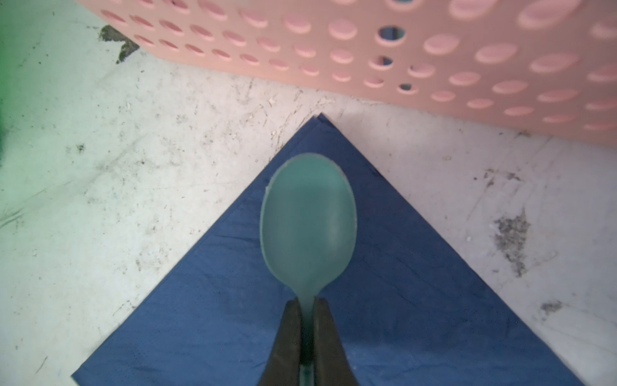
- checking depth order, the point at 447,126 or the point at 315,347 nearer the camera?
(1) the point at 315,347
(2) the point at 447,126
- (1) the point at 315,347
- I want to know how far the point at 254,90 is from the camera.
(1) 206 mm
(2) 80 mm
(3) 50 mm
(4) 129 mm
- (4) 129 mm
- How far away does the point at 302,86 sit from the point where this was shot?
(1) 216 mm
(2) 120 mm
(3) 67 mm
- (2) 120 mm
